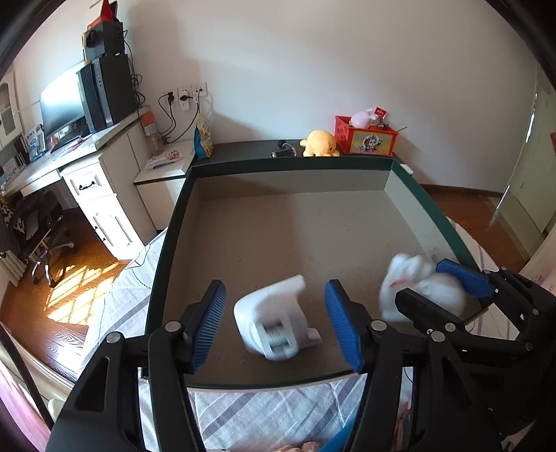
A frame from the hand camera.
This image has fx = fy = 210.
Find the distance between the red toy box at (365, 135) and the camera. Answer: 38.7 inches.
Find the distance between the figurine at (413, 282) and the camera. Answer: 4.8 inches.
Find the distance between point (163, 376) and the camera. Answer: 1.9 inches.
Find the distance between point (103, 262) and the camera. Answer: 40.6 inches.
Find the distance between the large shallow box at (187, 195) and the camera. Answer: 8.5 inches.
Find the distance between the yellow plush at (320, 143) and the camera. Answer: 36.9 inches.
